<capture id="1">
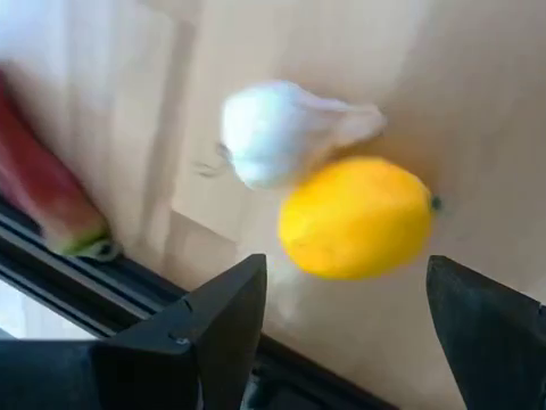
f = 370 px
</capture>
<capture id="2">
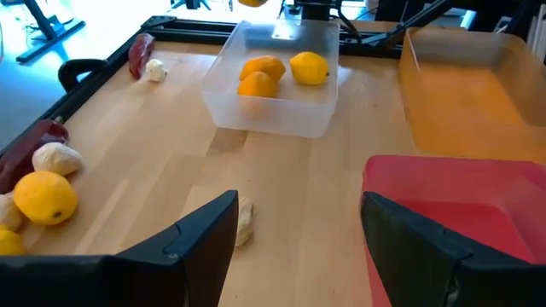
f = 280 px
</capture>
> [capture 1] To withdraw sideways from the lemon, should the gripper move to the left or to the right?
Left
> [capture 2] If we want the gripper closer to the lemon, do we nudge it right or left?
Left
